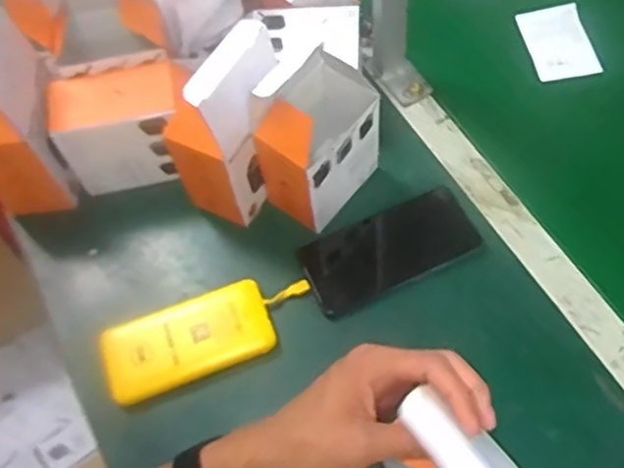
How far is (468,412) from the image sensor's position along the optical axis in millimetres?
385

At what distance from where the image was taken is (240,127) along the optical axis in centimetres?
53.1

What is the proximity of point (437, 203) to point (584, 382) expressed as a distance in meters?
0.202

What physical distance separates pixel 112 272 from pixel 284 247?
15.6 centimetres

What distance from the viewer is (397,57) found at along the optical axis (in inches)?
26.90

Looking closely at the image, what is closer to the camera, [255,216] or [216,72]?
[216,72]

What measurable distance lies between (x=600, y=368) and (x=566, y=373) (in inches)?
1.17

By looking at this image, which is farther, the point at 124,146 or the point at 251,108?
the point at 124,146

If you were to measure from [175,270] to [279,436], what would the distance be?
235 millimetres

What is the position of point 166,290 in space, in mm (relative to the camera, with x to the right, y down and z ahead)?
(-129, 50, 594)

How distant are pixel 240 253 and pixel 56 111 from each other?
19.9 centimetres

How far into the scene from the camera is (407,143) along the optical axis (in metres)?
0.660

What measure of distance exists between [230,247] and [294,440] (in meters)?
0.244

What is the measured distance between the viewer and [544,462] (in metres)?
0.513

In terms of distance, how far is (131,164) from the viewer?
0.612 m

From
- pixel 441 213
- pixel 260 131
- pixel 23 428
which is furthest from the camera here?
pixel 23 428

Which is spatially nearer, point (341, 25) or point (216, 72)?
point (216, 72)

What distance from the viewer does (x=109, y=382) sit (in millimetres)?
545

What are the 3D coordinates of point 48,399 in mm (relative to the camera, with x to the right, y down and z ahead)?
(-458, 289, 1179)

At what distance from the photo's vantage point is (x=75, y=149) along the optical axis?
1.913 feet

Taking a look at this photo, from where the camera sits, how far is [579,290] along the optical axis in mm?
572

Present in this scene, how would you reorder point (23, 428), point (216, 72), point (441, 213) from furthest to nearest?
point (23, 428) → point (441, 213) → point (216, 72)

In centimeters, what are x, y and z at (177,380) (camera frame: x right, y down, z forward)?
(-10.9, 11.9, 54.5)
